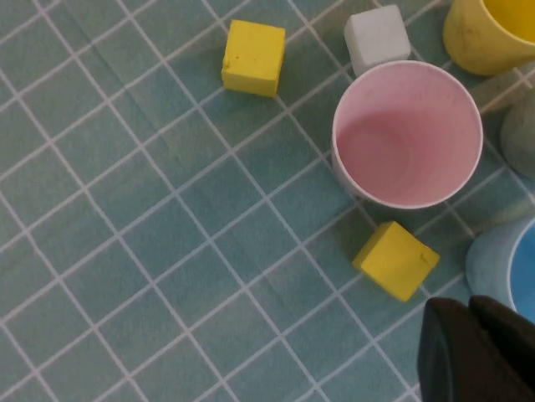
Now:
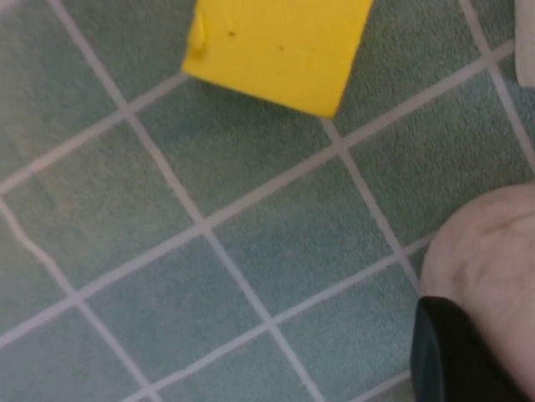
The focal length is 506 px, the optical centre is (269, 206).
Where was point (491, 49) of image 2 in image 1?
[342, 66]
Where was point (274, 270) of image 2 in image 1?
[265, 169]
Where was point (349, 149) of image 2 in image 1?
[291, 111]
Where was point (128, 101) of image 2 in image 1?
[198, 102]
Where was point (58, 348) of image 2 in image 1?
[168, 219]
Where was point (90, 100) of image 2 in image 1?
[182, 103]
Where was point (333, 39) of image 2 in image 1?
[271, 54]
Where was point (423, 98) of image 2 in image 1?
[318, 88]
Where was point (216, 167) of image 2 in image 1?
[236, 125]
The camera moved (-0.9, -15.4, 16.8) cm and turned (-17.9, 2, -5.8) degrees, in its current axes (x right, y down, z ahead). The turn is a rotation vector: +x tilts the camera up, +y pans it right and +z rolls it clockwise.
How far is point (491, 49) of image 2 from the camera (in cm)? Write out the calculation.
Match in image 1: (342, 66)
Lens distortion: small
Corrected for the turn = (342, 66) rotated by (17.9, -2, 5.8) degrees = (358, -116)
Shift in y = -116 − 49 = -165 px
Pixels from centre = -116 − 206 = -322 px
Depth = (focal length × move down − pixels from centre × move ahead) ÷ shift = (506 × (-15.4) − (-322) × 16.8) ÷ (-165) = (-7792.4 − (-5409.6)) ÷ (-165) = -2382.8 ÷ (-165) = 14.4 cm
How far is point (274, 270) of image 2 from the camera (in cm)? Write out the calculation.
Match in image 1: (265, 169)
Lens distortion: small
Corrected for the turn = (265, 169) rotated by (17.9, -2, 5.8) degrees = (259, 0)
Shift in y = 0 − 270 = -270 px
Pixels from centre = 0 − 206 = -206 px
Depth = (focal length × move down − pixels from centre × move ahead) ÷ shift = (506 × (-15.4) − (-206) × 16.8) ÷ (-270) = (-7792.4 − (-3460.8)) ÷ (-270) = -4331.6 ÷ (-270) = 16.0 cm
